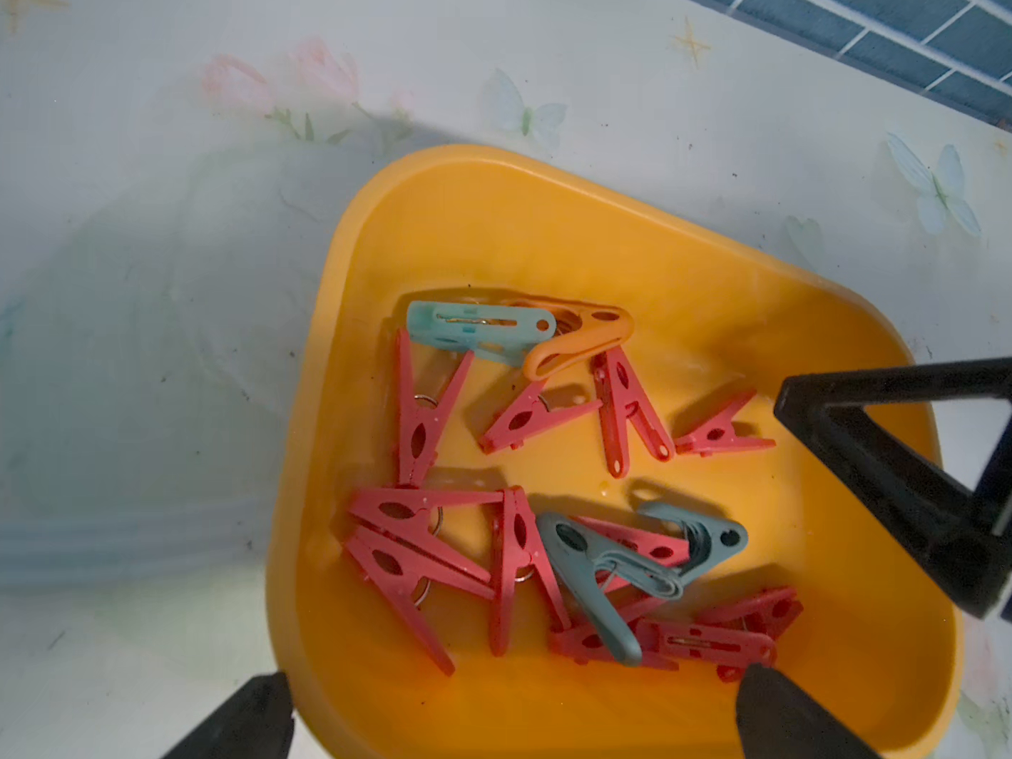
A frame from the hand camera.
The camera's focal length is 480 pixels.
Q: In a mirrored copy of this image, which would be further right, the red peg seen at x=421, y=422 or the red clothespin seen at x=621, y=392?
A: the red peg
Q: If a crop box centered on the red clothespin seen at x=621, y=392 were slid until it was centered on the red peg seen at x=421, y=422, would it slide left or right?
A: left
